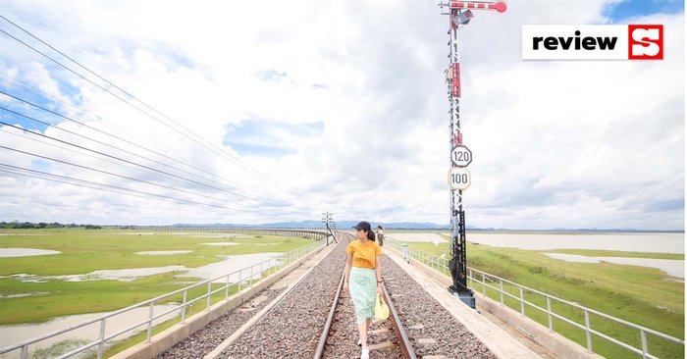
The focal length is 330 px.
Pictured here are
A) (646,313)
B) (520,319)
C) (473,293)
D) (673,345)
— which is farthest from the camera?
(646,313)

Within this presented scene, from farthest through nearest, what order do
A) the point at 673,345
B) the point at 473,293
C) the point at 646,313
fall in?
the point at 646,313
the point at 673,345
the point at 473,293

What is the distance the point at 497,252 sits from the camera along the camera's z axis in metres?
43.5

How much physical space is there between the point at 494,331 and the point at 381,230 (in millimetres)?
13325

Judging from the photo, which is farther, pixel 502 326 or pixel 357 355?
pixel 502 326

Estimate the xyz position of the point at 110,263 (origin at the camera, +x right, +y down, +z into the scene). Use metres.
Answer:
(-26.46, 9.53, 37.97)

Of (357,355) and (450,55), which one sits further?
(450,55)

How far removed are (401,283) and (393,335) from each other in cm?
773

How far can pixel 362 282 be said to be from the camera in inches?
224

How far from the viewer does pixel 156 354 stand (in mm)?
6605

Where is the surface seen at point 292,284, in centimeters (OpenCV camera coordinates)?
(-225, 470, 1491)

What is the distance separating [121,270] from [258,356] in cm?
3344

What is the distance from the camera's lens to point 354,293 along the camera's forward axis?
5719 millimetres

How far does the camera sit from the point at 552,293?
2423 cm

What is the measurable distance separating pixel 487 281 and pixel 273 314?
75.6 feet

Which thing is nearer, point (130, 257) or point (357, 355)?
point (357, 355)

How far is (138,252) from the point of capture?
2055 inches

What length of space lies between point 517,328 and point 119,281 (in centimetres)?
2847

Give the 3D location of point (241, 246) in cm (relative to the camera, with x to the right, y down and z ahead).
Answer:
(-1944, 1287, 6400)

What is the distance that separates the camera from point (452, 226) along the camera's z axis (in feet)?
42.2

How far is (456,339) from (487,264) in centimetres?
2984

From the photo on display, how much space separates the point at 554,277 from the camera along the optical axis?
30578mm

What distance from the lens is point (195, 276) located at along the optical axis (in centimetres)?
2762
